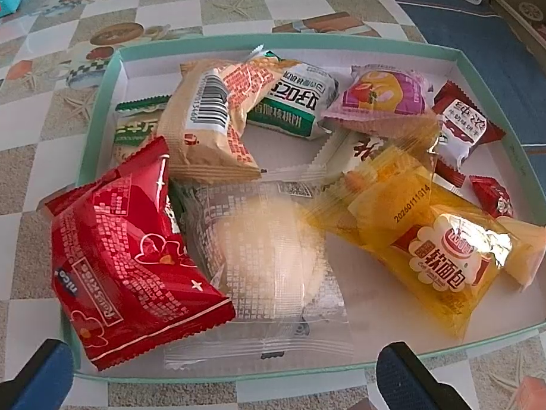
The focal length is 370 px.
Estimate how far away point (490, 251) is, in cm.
13.7
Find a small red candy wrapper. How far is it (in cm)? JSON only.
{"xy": [131, 293], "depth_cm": 12.8}
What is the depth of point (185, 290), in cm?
13.0
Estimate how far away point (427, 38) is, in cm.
29.2
